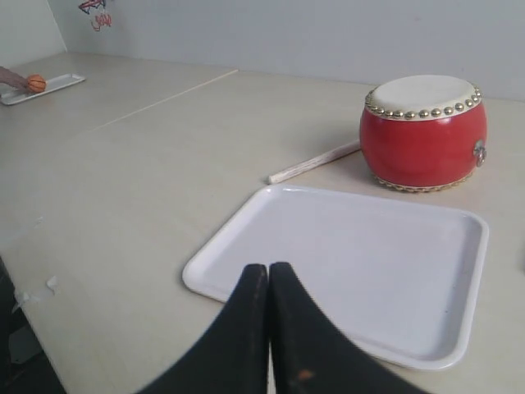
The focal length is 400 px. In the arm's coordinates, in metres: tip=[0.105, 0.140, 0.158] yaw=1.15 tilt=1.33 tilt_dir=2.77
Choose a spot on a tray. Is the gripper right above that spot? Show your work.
Tray: pixel (390, 268)
Spot straight below the gripper: below the picture
Offset right in the picture ≈ 0.090 m
Offset up in the picture ≈ 0.187 m
Picture right, in the arm's axes = (cos(yaw), sin(yaw)) = (cos(1.15), sin(1.15)) = (0.408, 0.913)
Picture up, in the arm's axes = (-sin(yaw), cos(yaw)) = (-0.913, 0.408)
Move = offset right · picture right + offset up · picture up = 0.090 · (0.408, 0.913) + 0.187 · (-0.913, 0.408) = (-0.134, 0.158) m
Target = tip + move = (0.105, 0.140) + (-0.134, 0.158) = (-0.029, 0.298) m
Distance to move = √((-0.134)² + 0.158²) = 0.207 m
Lined up (within 0.02 m)? 0.207 ≥ 0.02, so no
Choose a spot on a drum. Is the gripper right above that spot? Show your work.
Drum: pixel (423, 126)
Spot straight below the gripper: below the picture
Offset right in the picture ≈ 0.153 m
Offset up in the picture ≈ 0.304 m
Picture right, in the arm's axes = (cos(yaw), sin(yaw)) = (cos(1.15), sin(1.15)) = (0.408, 0.913)
Picture up, in the arm's axes = (-sin(yaw), cos(yaw)) = (-0.913, 0.408)
Move = offset right · picture right + offset up · picture up = 0.153 · (0.408, 0.913) + 0.304 · (-0.913, 0.408) = (-0.215, 0.264) m
Target = tip + move = (0.105, 0.140) + (-0.215, 0.264) = (-0.110, 0.404) m
Distance to move = √((-0.215)² + 0.264²) = 0.340 m
Lined up (within 0.02 m)? 0.340 ≥ 0.02, so no
